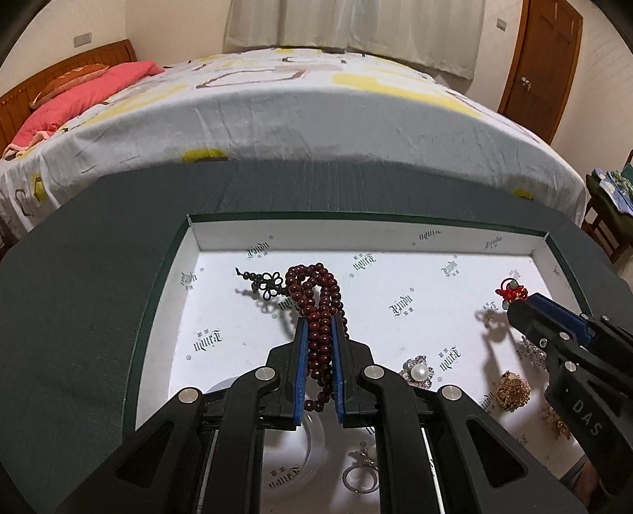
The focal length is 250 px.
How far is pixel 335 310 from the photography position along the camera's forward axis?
12.3 centimetres

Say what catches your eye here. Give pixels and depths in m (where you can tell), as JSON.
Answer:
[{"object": "white bangle", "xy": [313, 443]}, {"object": "dark green round table", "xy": [71, 315]}, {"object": "dark red bead necklace", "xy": [317, 291]}, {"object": "ring", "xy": [360, 475]}, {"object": "white tray", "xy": [358, 234], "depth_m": 0.173}, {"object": "bed", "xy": [317, 111], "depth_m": 0.301}]

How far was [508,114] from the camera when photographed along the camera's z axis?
131.9 cm

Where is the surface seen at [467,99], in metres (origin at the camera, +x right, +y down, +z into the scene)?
(0.411, -0.436, 0.491)

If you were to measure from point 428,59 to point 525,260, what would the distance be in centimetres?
165.3

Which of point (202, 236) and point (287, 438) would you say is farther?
point (202, 236)

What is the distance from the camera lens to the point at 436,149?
317 millimetres

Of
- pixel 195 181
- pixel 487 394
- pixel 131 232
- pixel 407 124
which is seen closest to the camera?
pixel 487 394

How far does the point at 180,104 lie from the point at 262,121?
0.471 ft

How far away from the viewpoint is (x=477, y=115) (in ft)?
1.019

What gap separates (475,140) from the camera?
302 millimetres

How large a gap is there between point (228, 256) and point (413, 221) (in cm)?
13.5

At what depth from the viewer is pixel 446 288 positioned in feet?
0.547

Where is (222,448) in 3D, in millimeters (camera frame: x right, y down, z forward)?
(-22, 44, 43)

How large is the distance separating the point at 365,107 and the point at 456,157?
158 millimetres

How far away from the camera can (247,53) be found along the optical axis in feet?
3.399

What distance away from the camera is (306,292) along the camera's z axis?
0.421 feet

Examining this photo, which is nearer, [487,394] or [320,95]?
[487,394]
